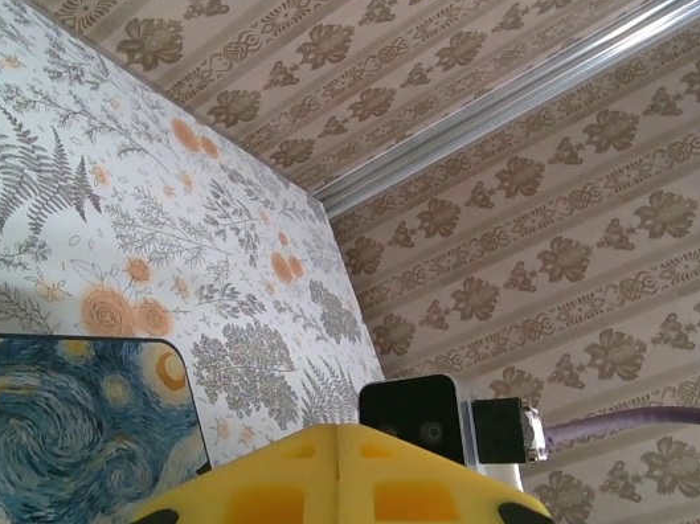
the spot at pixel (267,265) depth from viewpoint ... 576 mm
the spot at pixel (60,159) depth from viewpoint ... 357 mm
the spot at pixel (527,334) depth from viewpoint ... 727 mm
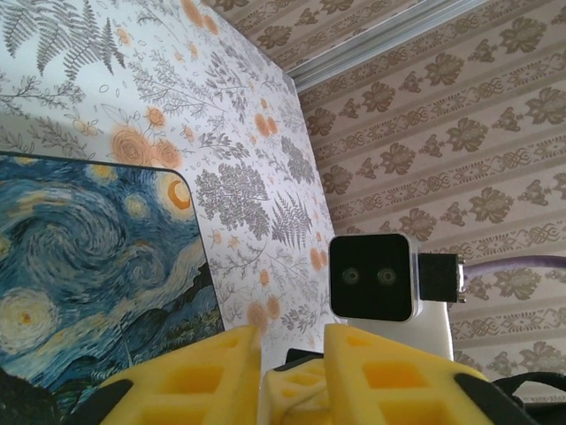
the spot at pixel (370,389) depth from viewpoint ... 60 mm
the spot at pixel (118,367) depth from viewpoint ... 156 mm
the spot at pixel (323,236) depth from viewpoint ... 649 mm
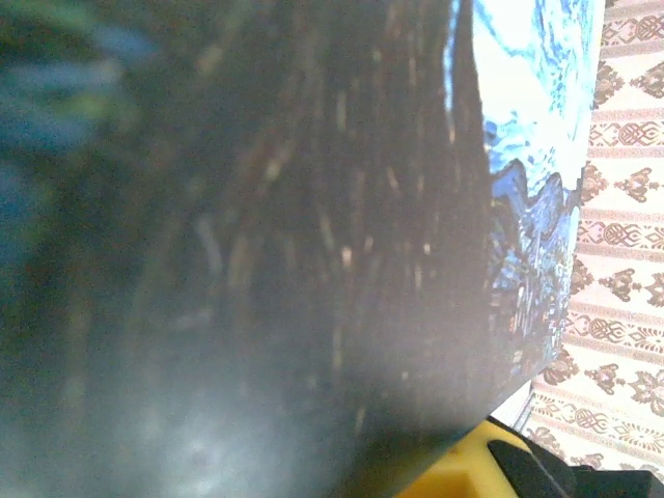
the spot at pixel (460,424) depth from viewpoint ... 71 mm
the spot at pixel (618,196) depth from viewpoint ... 571 mm
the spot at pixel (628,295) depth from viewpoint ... 568 mm
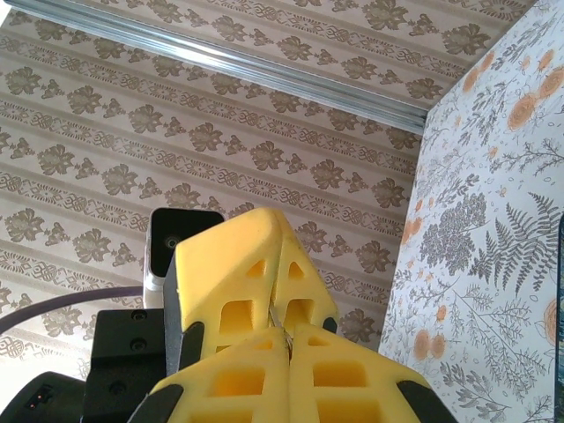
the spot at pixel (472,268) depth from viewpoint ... 386 mm
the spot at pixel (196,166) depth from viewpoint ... 719 mm
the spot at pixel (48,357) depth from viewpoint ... 622 mm
